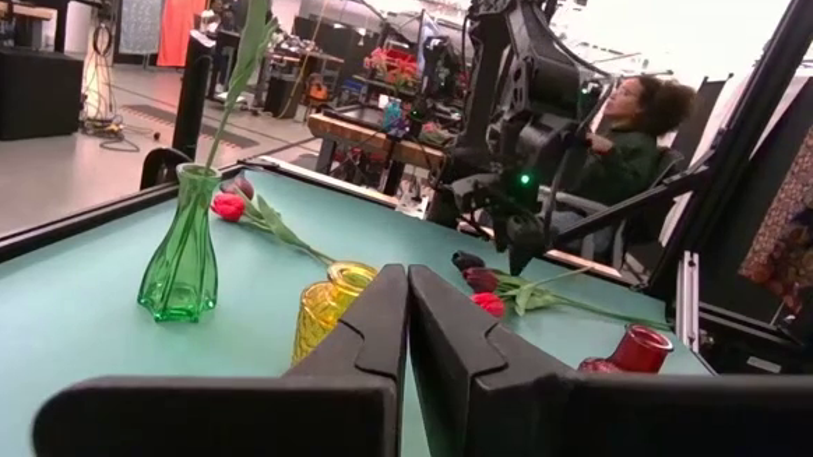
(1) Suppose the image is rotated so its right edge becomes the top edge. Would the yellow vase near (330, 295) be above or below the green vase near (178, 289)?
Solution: Above
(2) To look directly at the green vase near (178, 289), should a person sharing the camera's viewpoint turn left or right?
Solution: Left
